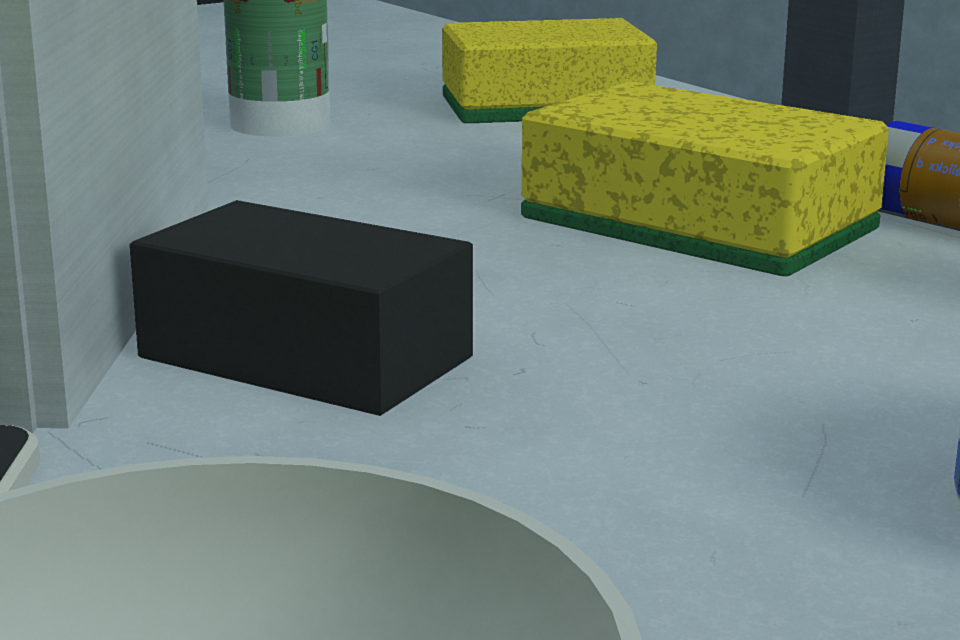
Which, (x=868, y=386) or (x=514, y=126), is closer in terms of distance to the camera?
(x=868, y=386)

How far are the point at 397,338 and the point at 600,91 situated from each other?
0.213 meters

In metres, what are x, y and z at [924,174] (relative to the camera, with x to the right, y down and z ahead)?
(0.152, -0.050, 0.554)

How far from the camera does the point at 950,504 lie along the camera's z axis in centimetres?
37.0

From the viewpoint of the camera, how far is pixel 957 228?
0.557m

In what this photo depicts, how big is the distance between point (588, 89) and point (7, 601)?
18.70 inches

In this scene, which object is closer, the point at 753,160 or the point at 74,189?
the point at 74,189

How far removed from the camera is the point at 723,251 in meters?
0.528

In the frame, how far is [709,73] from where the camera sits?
3.667m

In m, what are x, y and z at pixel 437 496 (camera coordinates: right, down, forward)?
(-0.007, 0.031, 0.284)

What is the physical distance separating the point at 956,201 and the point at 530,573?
32.6cm

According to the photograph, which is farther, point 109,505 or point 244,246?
point 244,246

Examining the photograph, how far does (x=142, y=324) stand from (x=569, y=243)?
0.163 m

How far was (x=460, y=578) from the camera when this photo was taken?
28.1 centimetres

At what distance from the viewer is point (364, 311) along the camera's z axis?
15.96 inches

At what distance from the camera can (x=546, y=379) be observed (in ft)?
1.436

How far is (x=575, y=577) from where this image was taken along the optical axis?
0.259m
